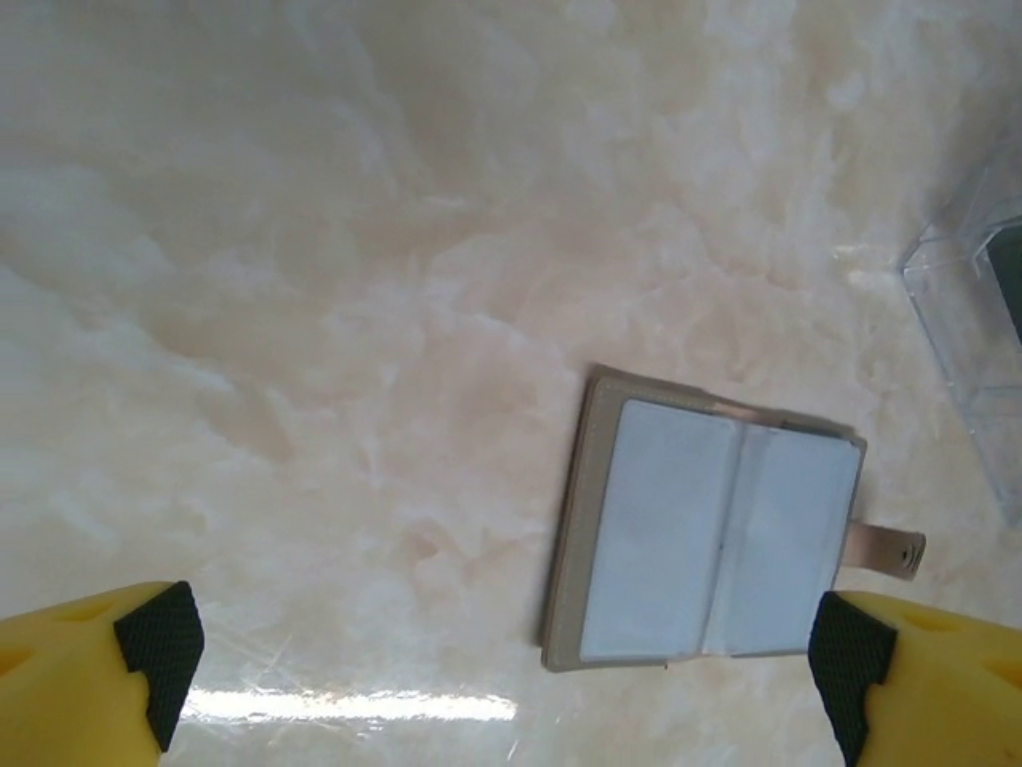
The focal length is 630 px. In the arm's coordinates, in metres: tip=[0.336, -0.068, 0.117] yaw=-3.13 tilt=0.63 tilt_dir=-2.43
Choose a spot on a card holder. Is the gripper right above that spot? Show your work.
Card holder: pixel (708, 504)
Where the gripper would land: (333, 483)
Gap right in the picture ≈ 0.141 m
Gap up in the picture ≈ -0.021 m
Picture right, in the arm's axes = (cos(yaw), sin(yaw)) = (cos(-3.13), sin(-3.13)) = (-1.000, -0.012)
Picture up, in the arm's axes = (-sin(yaw), cos(yaw)) = (0.012, -1.000)
Move = gap right × picture right + gap up × picture up = 0.141 × (-1.000, -0.012) + (-0.021) × (0.012, -1.000) = (-0.141, 0.019) m
Goal = tip + move = (0.336, -0.068) + (-0.141, 0.019) = (0.195, -0.049) m
Length of the move = √((-0.141)² + 0.019²) = 0.142 m
Lined up (within 0.02 m)? 0.142 ≥ 0.02, so no
